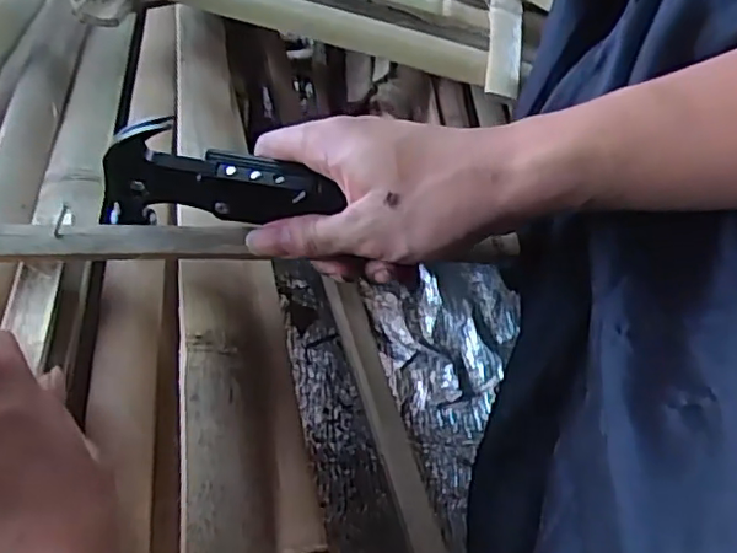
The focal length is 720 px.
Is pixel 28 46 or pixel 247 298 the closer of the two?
pixel 247 298

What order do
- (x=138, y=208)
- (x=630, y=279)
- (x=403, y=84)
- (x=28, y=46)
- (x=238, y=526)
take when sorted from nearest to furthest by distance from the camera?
(x=238, y=526), (x=630, y=279), (x=138, y=208), (x=28, y=46), (x=403, y=84)

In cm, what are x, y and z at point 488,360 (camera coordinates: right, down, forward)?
(7.6, 5.3, 46.0)

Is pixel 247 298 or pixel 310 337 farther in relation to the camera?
pixel 310 337

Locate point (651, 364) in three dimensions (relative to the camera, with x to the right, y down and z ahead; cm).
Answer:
(10.5, 3.3, 26.9)

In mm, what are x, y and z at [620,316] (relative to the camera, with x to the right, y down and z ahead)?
(99, 16, 284)

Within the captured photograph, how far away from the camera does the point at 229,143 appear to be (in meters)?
0.427

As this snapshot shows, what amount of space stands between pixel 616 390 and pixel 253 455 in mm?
145

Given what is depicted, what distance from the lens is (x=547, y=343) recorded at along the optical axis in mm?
355

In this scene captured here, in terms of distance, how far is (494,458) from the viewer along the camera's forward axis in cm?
37.9

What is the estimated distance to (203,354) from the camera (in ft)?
1.031

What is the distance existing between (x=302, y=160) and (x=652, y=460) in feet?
0.648

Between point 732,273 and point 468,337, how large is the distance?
20.6 centimetres

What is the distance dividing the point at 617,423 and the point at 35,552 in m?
0.187

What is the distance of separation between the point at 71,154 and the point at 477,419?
0.276m

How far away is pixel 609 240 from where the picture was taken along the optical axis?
31.8 cm

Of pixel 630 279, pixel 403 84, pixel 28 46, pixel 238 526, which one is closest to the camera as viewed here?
pixel 238 526

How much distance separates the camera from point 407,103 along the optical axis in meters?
0.514

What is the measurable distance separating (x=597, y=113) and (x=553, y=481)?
0.505 ft

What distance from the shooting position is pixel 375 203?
1.021 feet

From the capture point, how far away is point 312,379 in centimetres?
46.1

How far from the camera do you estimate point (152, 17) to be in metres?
0.480

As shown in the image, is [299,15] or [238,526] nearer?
[238,526]
